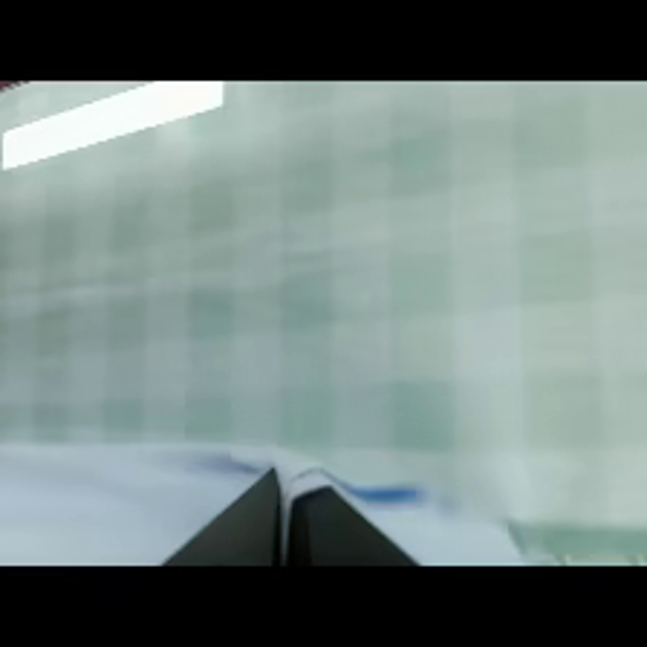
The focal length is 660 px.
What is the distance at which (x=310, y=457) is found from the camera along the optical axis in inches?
17.40

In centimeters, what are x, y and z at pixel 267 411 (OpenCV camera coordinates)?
(-1.0, 3.6, 46.2)

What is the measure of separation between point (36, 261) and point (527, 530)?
17.83 inches

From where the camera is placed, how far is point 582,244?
15.10 inches

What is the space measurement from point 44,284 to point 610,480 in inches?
18.15

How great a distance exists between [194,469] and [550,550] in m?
0.24

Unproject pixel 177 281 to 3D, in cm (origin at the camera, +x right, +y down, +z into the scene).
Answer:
(-8.0, -6.0, 51.3)

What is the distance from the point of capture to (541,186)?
0.40 m

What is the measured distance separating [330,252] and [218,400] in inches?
5.25

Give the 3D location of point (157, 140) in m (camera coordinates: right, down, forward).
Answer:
(-0.101, -0.181, 0.544)

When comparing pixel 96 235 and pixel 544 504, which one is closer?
pixel 544 504

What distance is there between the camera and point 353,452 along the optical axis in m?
0.43

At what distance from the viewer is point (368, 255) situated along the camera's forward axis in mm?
444

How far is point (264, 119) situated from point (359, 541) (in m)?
0.42

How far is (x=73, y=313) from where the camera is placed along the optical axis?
0.56 meters

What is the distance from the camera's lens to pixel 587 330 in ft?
1.23

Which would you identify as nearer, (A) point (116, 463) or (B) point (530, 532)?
(B) point (530, 532)

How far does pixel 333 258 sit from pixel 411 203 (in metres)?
0.06

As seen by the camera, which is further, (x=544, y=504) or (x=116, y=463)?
(x=116, y=463)

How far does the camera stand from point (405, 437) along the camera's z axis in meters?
0.41

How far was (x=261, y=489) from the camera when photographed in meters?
0.17
